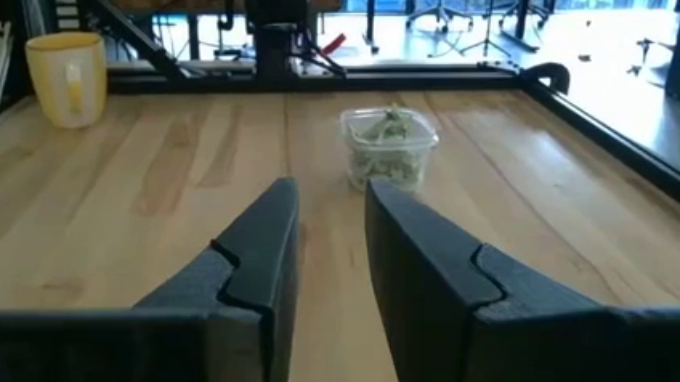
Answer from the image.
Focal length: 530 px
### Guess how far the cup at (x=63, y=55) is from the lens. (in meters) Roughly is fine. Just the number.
0.58

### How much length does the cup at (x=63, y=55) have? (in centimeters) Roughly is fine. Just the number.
12

